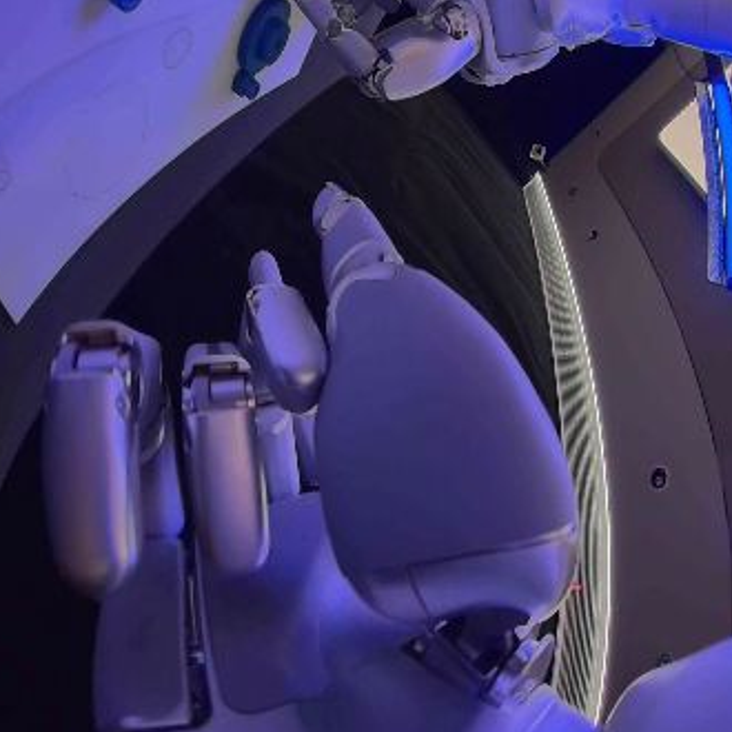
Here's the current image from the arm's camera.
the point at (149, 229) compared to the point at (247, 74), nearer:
the point at (247, 74)
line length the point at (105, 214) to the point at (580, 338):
2.007 metres
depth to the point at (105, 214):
0.146 metres
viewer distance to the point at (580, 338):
1.526 metres
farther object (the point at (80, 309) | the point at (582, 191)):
the point at (582, 191)
